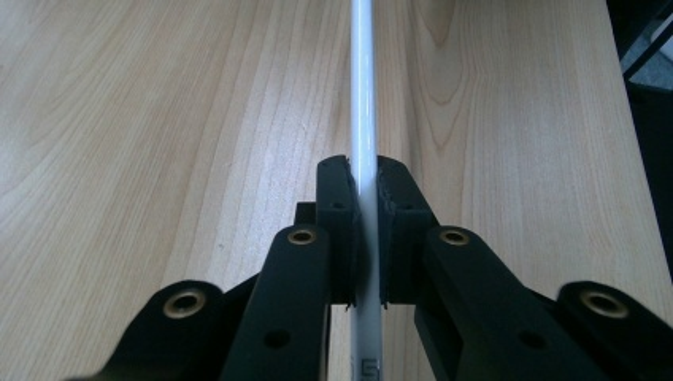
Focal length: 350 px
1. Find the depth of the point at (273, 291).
roughly 61 mm
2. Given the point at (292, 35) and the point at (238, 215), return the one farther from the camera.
the point at (292, 35)
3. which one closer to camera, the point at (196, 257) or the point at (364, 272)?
the point at (364, 272)
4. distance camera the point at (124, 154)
roughly 193 mm
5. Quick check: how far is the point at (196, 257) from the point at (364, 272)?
roughly 107 mm
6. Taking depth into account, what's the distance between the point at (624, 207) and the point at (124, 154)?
roughly 260 mm
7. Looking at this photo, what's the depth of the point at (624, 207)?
roughly 163 mm
